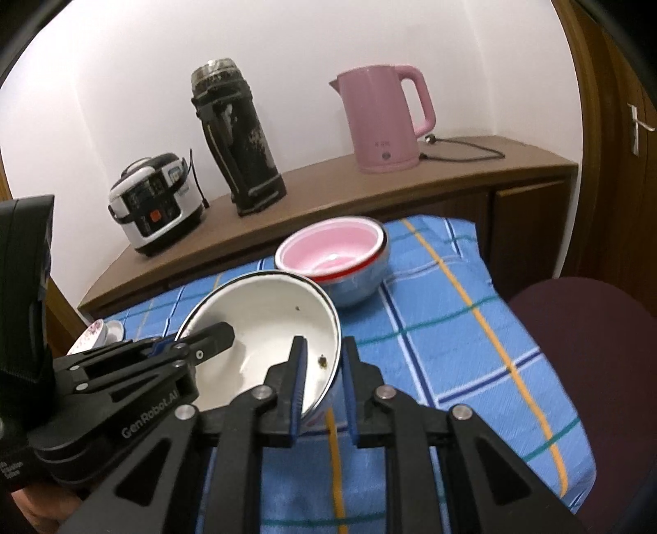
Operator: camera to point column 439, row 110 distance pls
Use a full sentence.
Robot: From where the picture was taken, point column 439, row 110 is about 61.3 cm away.
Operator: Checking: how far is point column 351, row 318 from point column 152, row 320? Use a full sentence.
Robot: distance from point column 351, row 318 to point column 152, row 320 is roughly 33.9 cm
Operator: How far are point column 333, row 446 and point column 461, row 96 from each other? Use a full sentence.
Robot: The 3D distance between point column 333, row 446 and point column 461, row 96 comes to 96.8 cm.
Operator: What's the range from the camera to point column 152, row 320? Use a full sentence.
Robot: Point column 152, row 320 has a depth from the camera of 36.0 cm.
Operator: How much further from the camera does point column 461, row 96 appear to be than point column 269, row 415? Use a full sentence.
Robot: From the camera, point column 461, row 96 is more distant than point column 269, row 415 by 50.5 cm.
